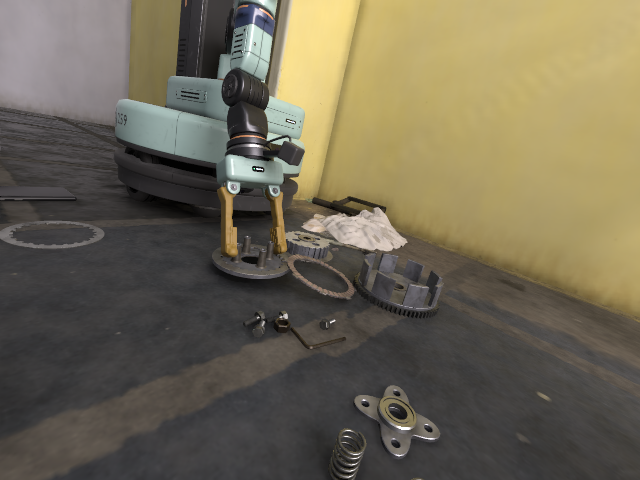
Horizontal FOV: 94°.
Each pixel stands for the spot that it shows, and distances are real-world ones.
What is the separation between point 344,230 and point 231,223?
1.193 feet

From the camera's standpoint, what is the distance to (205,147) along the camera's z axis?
552 mm

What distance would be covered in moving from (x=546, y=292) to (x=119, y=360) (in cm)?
80.6

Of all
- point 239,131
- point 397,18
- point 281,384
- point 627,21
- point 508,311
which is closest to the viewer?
point 281,384

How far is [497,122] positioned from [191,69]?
78.1cm

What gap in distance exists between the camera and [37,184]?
603 mm

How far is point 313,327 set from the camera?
1.128 ft

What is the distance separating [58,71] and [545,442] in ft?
9.28

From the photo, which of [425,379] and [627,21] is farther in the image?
[627,21]

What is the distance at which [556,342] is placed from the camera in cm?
44.8

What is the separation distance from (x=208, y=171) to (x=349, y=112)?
65.4cm

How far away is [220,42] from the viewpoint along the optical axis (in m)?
0.72

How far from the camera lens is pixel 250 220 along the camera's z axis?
0.70m

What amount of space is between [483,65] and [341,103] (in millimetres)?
462

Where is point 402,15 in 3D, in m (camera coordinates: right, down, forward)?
(0.254, -0.692, 0.923)

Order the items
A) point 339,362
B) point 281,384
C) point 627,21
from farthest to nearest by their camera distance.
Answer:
point 627,21 → point 339,362 → point 281,384

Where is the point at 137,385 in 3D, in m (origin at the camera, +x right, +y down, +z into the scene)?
(-0.135, 0.108, 0.222)

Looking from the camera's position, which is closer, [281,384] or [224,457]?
[224,457]

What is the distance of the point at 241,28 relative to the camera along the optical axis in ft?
1.35

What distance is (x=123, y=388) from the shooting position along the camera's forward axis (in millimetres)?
217

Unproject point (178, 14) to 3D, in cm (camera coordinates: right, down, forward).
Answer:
(-81.4, -129.7, 172.4)

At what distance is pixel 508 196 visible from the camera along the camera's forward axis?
2.597 feet
